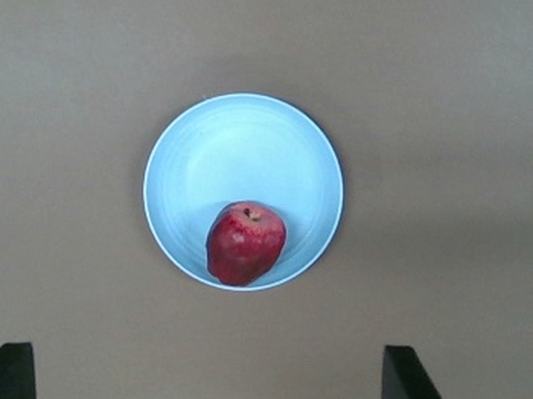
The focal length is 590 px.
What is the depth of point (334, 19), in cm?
59.8
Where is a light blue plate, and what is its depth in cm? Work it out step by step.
Pixel: (235, 146)
Edge pixels: (143, 192), (341, 192)
Apparent size = 341 - 143 = 198 px
Actual size ≈ 19.9 cm
Depth = focal length × actual size / apparent size = 590 × 19.9 / 198 = 59.3 cm
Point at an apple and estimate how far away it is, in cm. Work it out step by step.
Pixel: (245, 241)
Edge pixels: (224, 283), (262, 206)
Apparent size = √((262 - 224)² + (283 - 206)²) = 86 px
Actual size ≈ 8.7 cm
Depth = focal length × actual size / apparent size = 590 × 8.7 / 86 = 59.7 cm
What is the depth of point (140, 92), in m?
0.61
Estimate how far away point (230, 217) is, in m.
0.57
